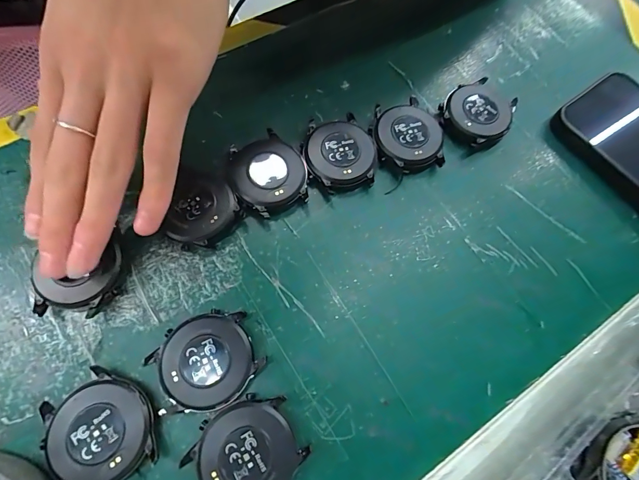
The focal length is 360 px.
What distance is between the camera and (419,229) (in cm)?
21.5

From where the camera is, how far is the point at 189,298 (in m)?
0.193

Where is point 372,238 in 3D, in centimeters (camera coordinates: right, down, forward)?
(3.1, -0.1, 21.2)

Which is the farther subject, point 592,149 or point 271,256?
point 592,149

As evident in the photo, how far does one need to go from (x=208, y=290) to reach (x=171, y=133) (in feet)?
0.271

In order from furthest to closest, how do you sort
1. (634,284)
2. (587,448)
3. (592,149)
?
(592,149), (634,284), (587,448)

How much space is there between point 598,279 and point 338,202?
0.158m

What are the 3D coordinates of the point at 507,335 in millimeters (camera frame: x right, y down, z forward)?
(104, 53, 198)

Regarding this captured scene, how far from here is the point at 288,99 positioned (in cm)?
24.2

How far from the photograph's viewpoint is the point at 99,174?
16.5 centimetres

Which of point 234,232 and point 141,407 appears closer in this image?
point 141,407

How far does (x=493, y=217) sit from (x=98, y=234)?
0.713 feet

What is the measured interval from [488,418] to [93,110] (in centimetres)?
24.0

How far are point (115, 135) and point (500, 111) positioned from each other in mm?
229

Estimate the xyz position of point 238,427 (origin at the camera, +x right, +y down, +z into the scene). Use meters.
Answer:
(-0.037, 0.087, 0.165)

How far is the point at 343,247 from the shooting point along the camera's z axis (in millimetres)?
209

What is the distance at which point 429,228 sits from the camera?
0.703 ft

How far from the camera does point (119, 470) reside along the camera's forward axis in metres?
0.157

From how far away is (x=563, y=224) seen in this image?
22.1 cm

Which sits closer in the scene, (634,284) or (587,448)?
(587,448)

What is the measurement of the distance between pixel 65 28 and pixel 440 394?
0.803ft

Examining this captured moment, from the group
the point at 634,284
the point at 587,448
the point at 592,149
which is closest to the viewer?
the point at 587,448

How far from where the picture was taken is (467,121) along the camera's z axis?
0.232m
